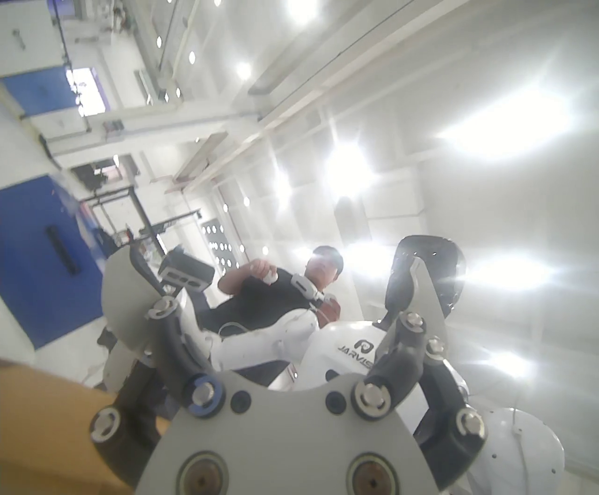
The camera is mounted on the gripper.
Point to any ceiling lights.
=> (346, 169)
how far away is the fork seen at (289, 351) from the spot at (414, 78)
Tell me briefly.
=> This image doesn't seem to have a fork in it.
